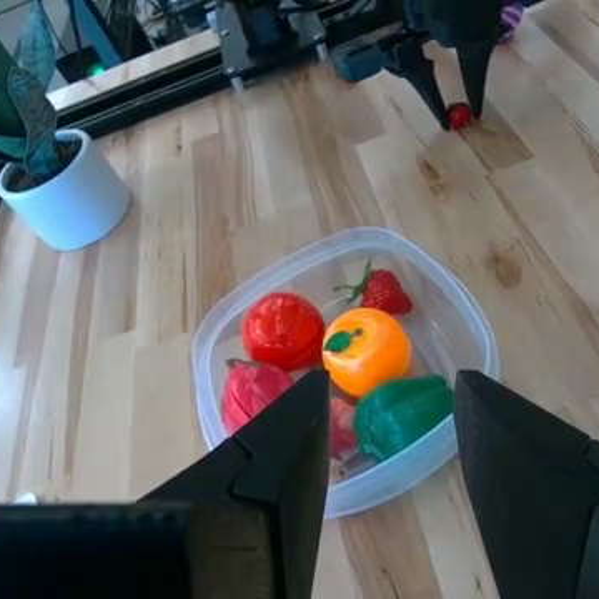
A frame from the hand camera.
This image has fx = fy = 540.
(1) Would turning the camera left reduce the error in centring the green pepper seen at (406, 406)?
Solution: no
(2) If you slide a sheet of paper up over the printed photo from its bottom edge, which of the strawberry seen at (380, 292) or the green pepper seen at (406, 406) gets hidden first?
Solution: the green pepper
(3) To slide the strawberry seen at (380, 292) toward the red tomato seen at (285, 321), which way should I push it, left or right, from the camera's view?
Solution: left
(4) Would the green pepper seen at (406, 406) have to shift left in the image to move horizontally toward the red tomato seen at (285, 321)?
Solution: yes
